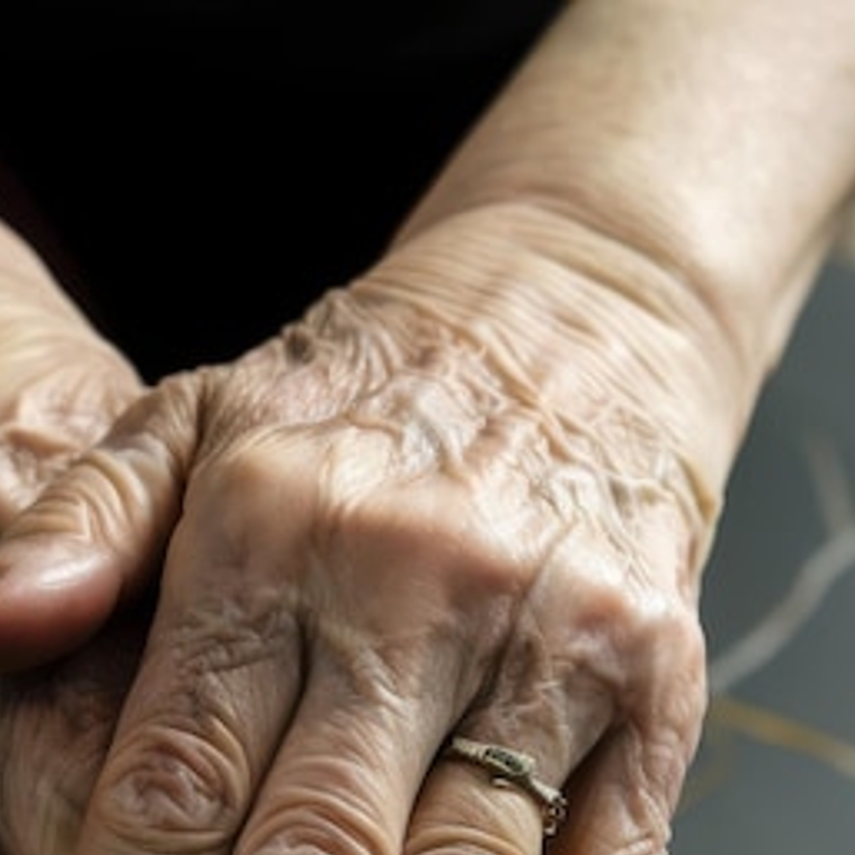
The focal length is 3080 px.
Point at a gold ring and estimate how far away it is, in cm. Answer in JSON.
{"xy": [513, 776], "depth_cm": 44.3}
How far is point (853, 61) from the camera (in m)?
0.54
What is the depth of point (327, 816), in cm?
42.8
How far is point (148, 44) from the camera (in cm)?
57.6
